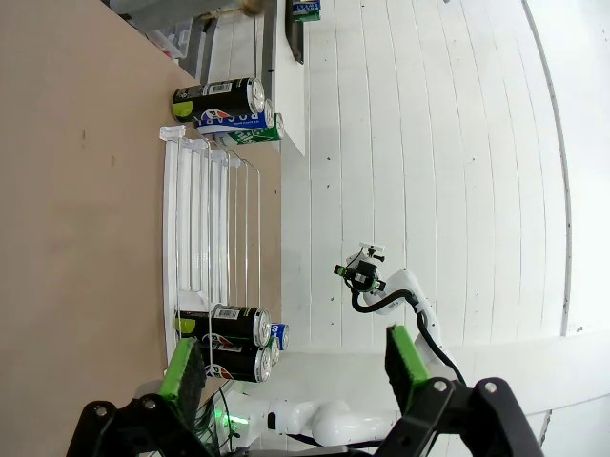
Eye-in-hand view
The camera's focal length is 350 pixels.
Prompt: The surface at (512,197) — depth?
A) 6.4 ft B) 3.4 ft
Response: A

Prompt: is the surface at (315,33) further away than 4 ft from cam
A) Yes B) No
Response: A

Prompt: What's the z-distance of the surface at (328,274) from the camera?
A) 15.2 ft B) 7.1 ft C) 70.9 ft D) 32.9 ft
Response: B

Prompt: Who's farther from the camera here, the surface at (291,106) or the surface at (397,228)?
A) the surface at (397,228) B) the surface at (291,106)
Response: A

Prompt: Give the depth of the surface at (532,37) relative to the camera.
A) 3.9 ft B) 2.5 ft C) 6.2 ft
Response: C

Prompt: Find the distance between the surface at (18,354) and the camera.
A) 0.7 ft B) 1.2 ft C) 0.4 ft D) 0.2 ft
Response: A

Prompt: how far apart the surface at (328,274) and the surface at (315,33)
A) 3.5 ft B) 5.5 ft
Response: B

